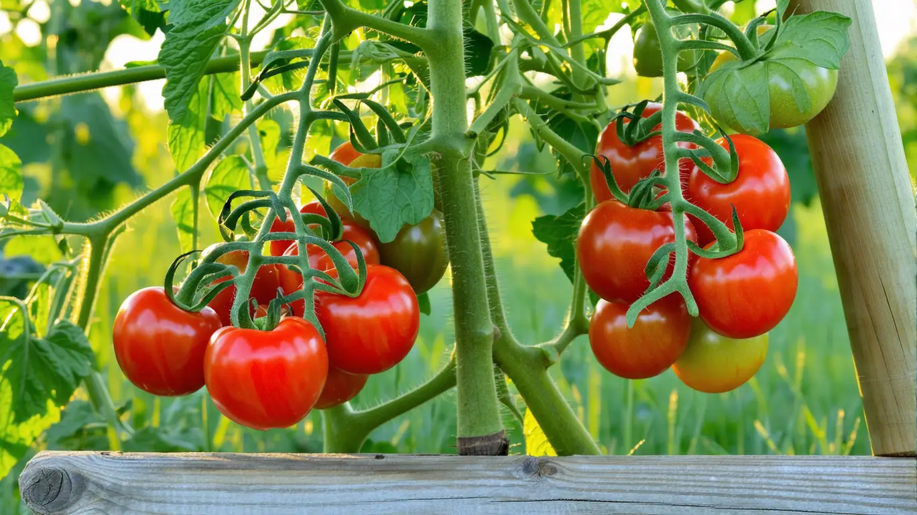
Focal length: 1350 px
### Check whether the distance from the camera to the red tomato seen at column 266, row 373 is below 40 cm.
no

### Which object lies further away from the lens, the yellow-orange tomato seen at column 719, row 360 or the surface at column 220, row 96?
the surface at column 220, row 96

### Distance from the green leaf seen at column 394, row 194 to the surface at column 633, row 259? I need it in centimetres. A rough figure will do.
14 cm

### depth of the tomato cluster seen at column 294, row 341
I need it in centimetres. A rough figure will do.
68 cm

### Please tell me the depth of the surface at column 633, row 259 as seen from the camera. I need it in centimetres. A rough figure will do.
75 cm

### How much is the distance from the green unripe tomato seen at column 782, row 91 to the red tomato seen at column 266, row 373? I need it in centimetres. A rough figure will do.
31 cm

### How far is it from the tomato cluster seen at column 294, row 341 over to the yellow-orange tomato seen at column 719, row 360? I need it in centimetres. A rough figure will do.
26 cm

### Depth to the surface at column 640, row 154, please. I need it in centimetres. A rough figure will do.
80 cm

